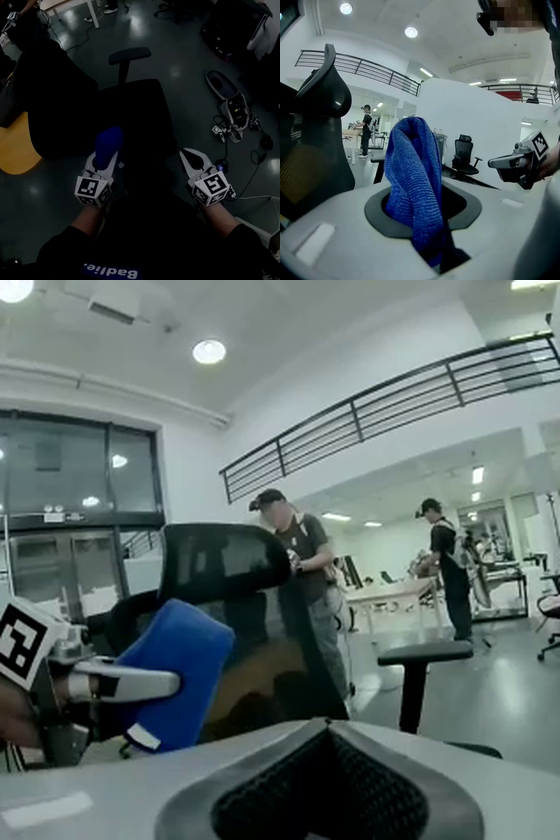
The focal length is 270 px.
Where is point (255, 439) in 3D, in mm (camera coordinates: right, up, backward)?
(-538, 2406, -5261)

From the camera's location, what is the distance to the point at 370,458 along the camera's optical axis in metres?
3.684

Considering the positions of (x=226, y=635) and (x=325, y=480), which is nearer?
(x=226, y=635)

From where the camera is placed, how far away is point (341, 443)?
4.104 m

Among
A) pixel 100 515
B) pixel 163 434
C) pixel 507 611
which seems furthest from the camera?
pixel 163 434

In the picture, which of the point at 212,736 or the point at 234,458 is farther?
the point at 234,458

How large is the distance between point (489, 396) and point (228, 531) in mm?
3978

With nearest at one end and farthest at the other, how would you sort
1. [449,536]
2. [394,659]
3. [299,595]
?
1. [394,659]
2. [299,595]
3. [449,536]

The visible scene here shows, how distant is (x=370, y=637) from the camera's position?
357.0 centimetres

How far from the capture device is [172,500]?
4911 millimetres

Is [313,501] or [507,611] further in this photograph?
[313,501]

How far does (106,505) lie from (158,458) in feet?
4.467

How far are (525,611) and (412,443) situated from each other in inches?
106.33

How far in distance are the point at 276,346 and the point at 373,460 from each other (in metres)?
2.971

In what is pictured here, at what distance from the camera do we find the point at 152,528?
4837 mm

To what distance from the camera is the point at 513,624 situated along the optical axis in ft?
7.635

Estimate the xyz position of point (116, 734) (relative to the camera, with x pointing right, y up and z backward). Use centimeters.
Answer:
(-17.8, -17.4, -22.9)

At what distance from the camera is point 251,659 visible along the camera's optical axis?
1.884ft

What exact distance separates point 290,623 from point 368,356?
4831mm

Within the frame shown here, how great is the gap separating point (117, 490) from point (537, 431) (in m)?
6.316

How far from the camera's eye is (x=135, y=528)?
4.568m

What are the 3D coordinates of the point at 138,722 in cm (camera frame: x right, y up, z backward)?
(-14.4, -15.3, -22.5)

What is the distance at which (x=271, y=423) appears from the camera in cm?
500.7
